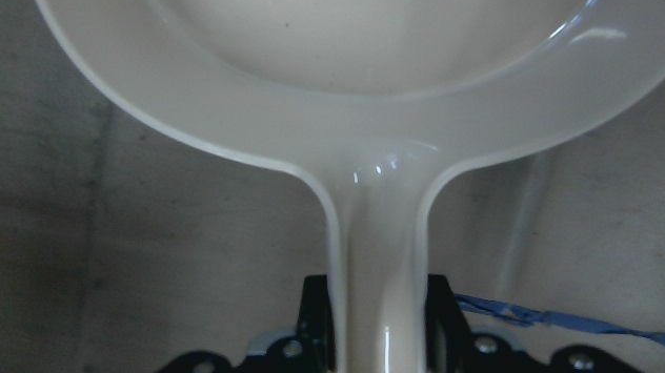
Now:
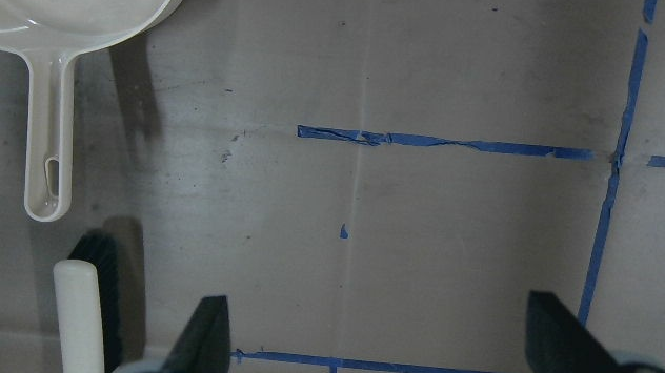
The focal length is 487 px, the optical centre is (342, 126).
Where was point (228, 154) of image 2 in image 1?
hidden
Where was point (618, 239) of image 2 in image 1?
out of view
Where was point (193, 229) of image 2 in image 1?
out of view
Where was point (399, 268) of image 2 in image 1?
out of view
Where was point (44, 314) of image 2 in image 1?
out of view
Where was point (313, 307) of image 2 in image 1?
out of view
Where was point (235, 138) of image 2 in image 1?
hidden
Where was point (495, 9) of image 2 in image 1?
out of view
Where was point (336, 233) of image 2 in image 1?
out of view
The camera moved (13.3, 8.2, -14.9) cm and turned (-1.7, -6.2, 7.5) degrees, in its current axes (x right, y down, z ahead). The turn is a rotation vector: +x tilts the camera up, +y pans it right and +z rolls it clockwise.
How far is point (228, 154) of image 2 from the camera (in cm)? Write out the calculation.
In image 1: hidden, so can't triangulate
Depth by eye ≈ 45.2 cm
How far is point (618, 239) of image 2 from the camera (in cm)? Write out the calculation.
In image 1: out of view, so can't triangulate
Depth by eye ≈ 45.4 cm
